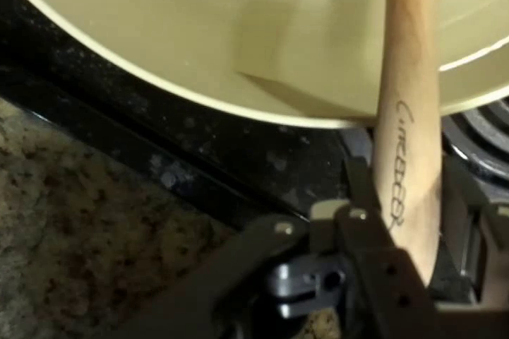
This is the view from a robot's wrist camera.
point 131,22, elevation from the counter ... 10.0 centimetres
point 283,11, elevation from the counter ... 7.0 centimetres
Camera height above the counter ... 29.7 centimetres
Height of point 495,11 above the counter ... 8.0 centimetres
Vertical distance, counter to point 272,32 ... 7.1 centimetres
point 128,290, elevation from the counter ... 0.0 centimetres
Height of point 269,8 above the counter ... 7.1 centimetres
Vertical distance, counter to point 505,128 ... 6.4 centimetres
